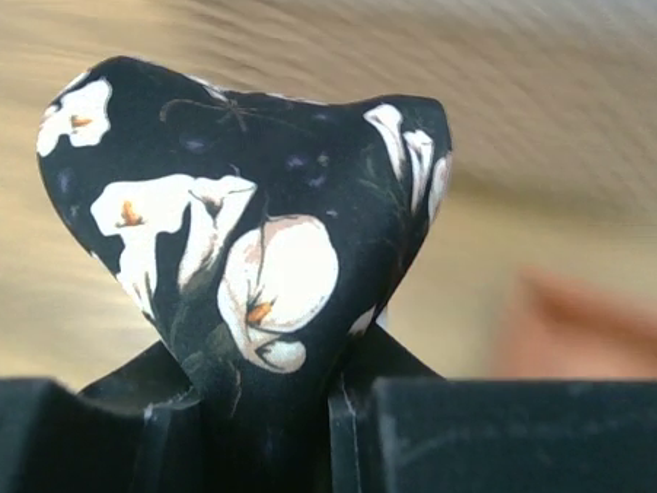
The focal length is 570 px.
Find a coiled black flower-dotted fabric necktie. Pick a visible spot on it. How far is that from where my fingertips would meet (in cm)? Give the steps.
Where the fingertips would meet: pixel (287, 280), depth ≈ 14.9 cm
Coiled black flower-dotted fabric necktie: pixel (260, 222), depth ≈ 7.7 cm
Ahead = object depth − fingertip depth = 7.7 − 14.9 = -7.2 cm
Right of the fingertips ≈ -0.1 cm
Down from the fingertips ≈ -1.7 cm
Distance = √(ahead² + right² + down²) = √((-7.2)² + (-0.1)² + (-1.7)²) = 7.4 cm
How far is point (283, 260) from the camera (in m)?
0.07
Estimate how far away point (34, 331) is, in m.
0.36
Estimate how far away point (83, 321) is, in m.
0.35
